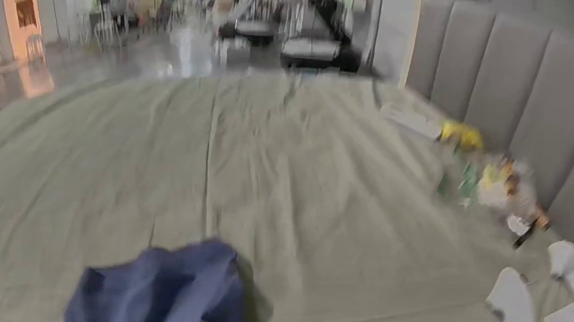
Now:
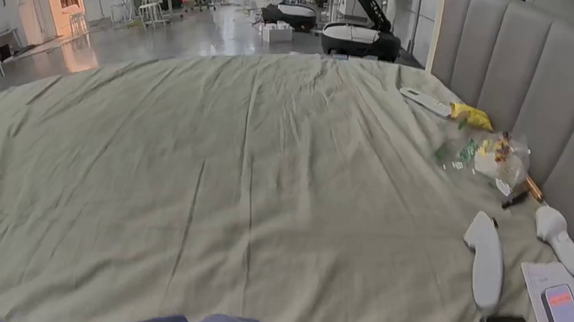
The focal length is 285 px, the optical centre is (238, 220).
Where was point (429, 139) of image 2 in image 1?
[427, 170]
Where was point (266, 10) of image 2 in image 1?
[223, 29]
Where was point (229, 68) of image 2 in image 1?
[184, 92]
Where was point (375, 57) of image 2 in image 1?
[337, 70]
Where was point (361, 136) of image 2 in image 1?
[350, 173]
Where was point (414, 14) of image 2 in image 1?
[374, 27]
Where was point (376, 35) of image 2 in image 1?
[336, 49]
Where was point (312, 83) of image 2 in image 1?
[282, 105]
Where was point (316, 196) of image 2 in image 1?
[309, 268]
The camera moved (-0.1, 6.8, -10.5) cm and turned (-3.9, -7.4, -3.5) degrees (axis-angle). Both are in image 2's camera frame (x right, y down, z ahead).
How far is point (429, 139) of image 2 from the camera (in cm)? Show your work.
In image 1: (427, 170)
Lens distortion: too large to triangulate
Estimated depth: about 46.4 cm
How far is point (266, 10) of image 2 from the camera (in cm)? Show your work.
In image 1: (223, 29)
Lens distortion: too large to triangulate
Estimated depth: about 306.4 cm
